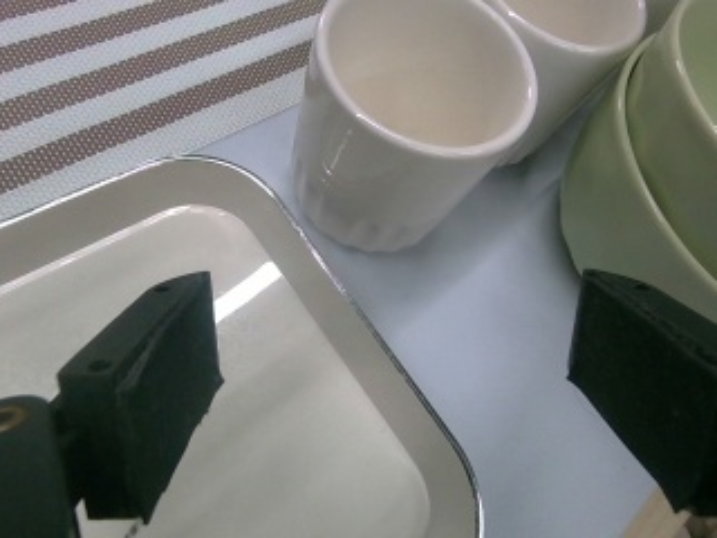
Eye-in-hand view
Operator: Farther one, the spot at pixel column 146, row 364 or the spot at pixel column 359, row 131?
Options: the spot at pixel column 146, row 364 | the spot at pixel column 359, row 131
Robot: the spot at pixel column 359, row 131
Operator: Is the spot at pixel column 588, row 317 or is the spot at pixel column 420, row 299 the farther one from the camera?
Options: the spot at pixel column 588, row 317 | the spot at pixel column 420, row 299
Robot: the spot at pixel column 420, row 299
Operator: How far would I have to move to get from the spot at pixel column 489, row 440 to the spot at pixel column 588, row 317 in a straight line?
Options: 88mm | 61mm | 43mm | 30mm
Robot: 88mm
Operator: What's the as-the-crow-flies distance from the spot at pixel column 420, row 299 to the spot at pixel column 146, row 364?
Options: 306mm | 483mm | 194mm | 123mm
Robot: 123mm
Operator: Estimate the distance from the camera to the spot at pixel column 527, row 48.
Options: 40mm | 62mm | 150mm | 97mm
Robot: 150mm
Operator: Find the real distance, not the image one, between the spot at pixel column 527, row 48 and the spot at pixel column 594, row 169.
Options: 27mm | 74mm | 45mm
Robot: 45mm
